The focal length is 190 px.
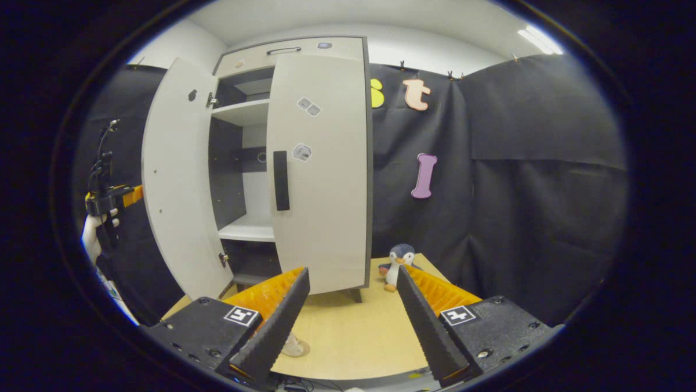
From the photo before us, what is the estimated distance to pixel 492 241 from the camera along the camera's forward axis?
2.888ft

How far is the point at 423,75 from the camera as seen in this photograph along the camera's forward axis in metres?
0.902

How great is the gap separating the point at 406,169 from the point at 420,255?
616mm

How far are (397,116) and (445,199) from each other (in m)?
0.648

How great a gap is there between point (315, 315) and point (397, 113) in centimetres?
119.8

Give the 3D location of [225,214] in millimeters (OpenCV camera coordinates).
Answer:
(-446, 74, 566)

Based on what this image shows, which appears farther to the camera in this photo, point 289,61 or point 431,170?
point 431,170

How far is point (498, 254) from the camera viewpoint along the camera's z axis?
0.820m

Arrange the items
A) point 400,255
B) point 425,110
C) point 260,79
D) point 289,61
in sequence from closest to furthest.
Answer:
point 289,61 < point 260,79 < point 400,255 < point 425,110

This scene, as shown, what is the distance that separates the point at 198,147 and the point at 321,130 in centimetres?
36.3

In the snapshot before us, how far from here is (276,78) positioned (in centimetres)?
39.4

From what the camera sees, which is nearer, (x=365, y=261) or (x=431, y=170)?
(x=365, y=261)

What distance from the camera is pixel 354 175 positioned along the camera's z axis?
1.585ft

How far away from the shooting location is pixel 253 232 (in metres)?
0.555

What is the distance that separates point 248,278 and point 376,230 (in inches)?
29.96

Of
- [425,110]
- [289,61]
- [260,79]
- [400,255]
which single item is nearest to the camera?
[289,61]

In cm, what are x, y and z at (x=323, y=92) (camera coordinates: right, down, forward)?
(-6.5, -31.5, 42.2)

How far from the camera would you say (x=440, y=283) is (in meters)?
0.101

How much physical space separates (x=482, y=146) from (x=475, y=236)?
679mm

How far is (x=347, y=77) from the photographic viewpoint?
1.375 feet

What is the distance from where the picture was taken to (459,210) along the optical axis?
1064mm

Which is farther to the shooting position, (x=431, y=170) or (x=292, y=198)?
(x=431, y=170)

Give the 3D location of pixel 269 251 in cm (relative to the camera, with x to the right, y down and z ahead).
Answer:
(-34.6, 27.7, 73.8)
